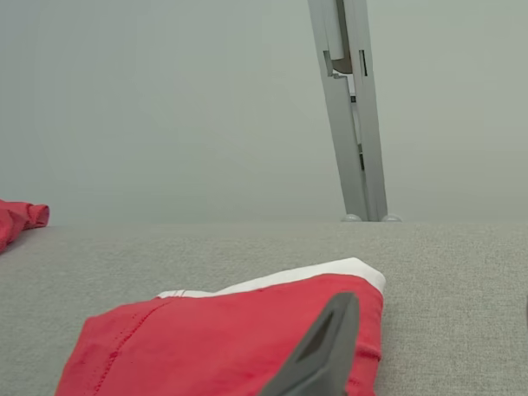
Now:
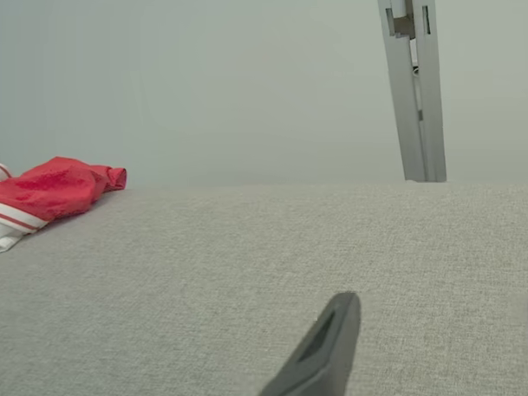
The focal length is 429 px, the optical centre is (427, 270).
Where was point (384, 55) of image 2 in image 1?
[322, 93]
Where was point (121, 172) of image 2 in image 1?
[43, 208]
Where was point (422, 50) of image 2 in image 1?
[360, 87]
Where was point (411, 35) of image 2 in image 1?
[348, 73]
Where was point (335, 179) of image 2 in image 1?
[275, 213]
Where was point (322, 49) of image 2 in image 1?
[261, 87]
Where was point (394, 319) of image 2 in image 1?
hidden
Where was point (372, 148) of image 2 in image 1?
[312, 183]
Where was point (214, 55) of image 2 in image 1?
[148, 89]
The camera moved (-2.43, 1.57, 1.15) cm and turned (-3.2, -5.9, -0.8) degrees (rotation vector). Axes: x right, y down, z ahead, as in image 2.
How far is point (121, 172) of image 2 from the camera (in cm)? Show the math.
In image 1: (43, 208)
Lens distortion: too large to triangulate
Depth by eye ≈ 56.3 cm
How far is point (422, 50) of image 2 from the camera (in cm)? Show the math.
In image 1: (360, 87)
Lens distortion: small
With the camera's turn undone = (360, 87) rotated by (3.2, 5.9, 0.8) degrees = (406, 59)
Disparity in x = 406 − 422 = -16 px
Pixels from centre = 406 − 427 = -21 px
Depth = (focal length × move right − pixels from centre × move ahead) / disparity = (429 × (-2.43) − (-21) × 1.15) / (-16) = (-1042.47 − (-24.15)) / (-16) = -1018.32 / (-16) = 63.6 cm
